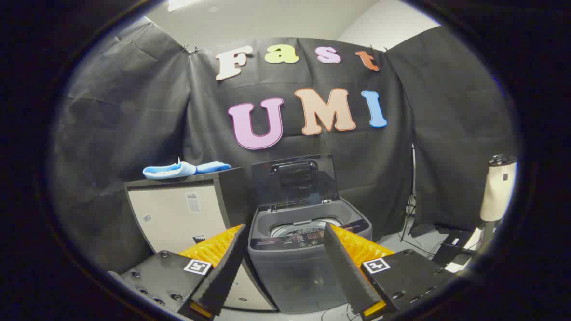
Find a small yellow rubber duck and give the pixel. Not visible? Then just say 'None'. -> None
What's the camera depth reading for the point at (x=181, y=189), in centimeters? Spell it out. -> Thirty-three centimetres.
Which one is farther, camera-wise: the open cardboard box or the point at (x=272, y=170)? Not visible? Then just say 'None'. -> None
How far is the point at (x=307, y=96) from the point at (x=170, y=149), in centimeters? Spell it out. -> Eighty-one centimetres.
